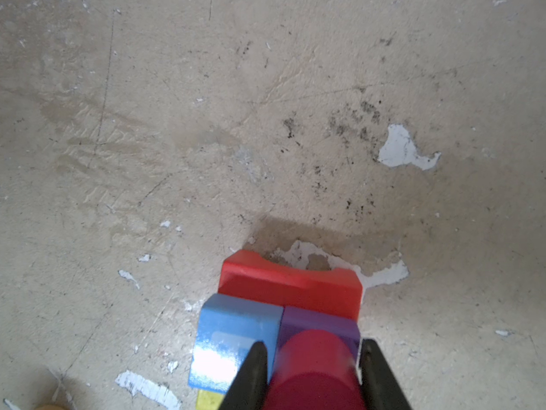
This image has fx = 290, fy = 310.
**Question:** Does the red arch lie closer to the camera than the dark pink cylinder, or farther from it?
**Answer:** farther

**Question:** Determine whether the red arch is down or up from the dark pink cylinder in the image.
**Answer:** up

